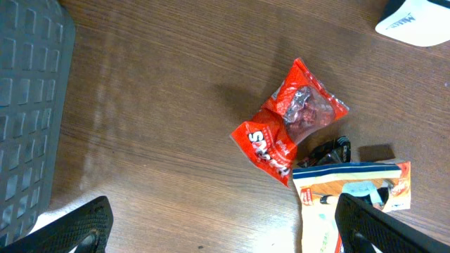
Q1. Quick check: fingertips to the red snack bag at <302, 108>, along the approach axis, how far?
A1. 0.217 metres.

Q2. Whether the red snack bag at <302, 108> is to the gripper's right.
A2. Yes.

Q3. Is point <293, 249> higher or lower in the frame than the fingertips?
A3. Lower.

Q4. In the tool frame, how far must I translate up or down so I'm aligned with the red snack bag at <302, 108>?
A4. 0.041 metres down.

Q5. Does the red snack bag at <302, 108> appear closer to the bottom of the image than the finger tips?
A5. No.

